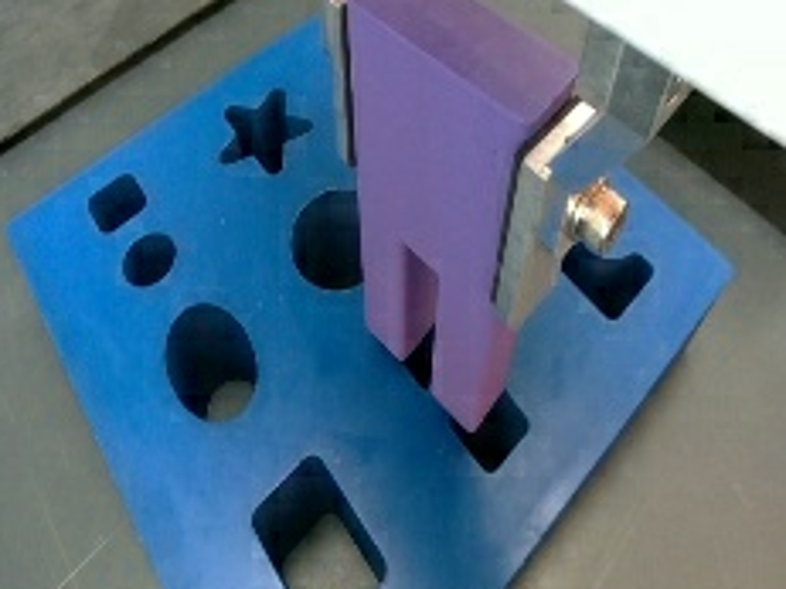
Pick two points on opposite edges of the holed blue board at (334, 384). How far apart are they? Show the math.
True span ≈ 23.7 cm
Endpoints: (68, 185), (539, 538)
Span in the image = √((539 − 68)² + (538 − 185)²) = 589 px
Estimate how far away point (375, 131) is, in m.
0.147
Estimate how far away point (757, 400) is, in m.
0.254
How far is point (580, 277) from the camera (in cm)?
24.7
